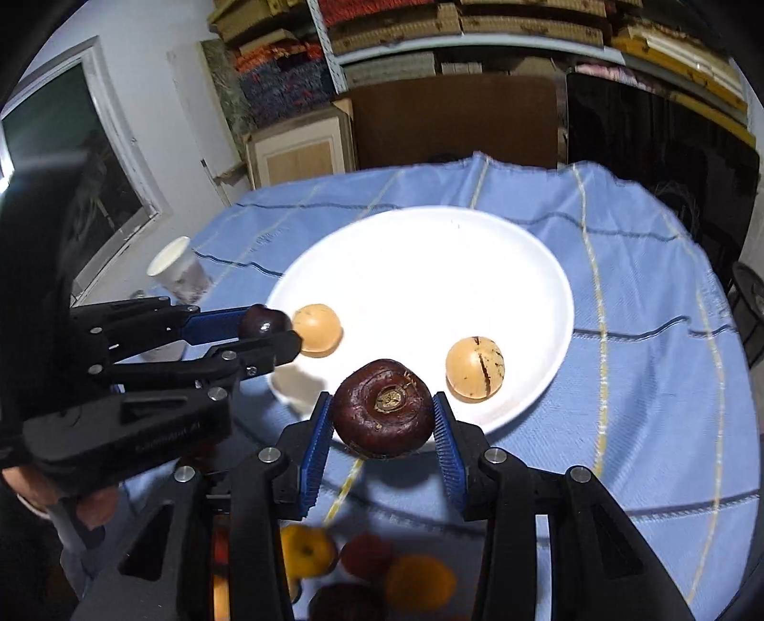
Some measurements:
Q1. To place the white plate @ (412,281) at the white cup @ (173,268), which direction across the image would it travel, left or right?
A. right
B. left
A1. B. left

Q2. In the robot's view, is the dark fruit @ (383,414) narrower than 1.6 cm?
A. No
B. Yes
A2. A. No

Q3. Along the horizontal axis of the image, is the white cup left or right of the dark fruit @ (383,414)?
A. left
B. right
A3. A. left

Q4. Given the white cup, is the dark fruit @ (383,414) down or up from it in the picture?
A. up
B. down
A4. B. down

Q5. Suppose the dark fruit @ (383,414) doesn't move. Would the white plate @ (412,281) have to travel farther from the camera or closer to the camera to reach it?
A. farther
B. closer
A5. B. closer

